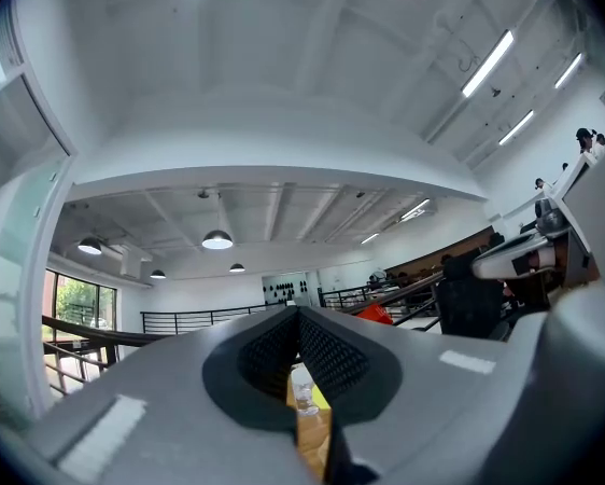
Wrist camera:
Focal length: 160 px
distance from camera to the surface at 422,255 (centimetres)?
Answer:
535.8 cm
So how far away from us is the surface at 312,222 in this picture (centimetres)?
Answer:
558.1 cm
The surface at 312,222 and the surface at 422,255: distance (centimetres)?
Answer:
432.1 cm
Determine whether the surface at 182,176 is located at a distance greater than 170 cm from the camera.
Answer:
no
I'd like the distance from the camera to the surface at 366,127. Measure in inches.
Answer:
77.8 in
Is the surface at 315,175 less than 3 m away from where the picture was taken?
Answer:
yes
